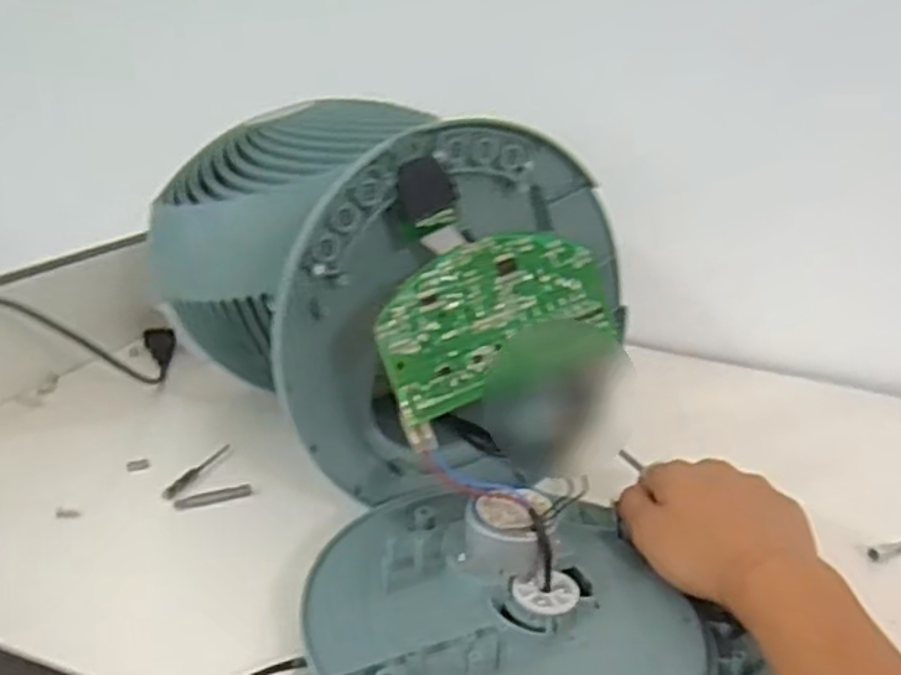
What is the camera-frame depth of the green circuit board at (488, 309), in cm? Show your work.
Edge pixels: (383, 365), (594, 259)
Actual span parallel to the image plane ≈ 13.2 cm
Span in pixels = √((594 − 383)² + (365 − 259)²) = 236 px
Focal length ≈ 870 px
Distance = focal length × actual span ÷ span in pixels = 870 × 13.2 ÷ 236 = 48.7 cm
